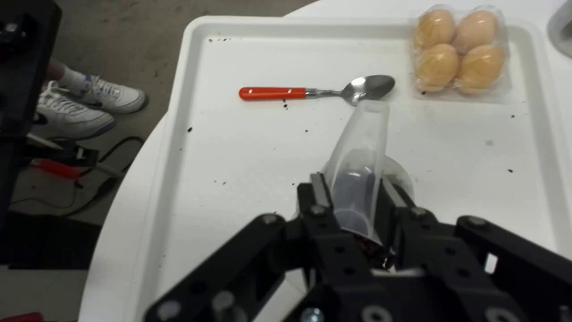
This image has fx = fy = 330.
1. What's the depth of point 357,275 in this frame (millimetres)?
87 millimetres
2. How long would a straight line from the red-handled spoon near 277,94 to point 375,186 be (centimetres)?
28.0 centimetres
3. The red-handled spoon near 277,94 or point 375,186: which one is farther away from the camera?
the red-handled spoon near 277,94
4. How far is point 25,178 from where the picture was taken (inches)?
49.0 inches
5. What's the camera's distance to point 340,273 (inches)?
3.5 inches
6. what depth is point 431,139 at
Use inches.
15.3 inches
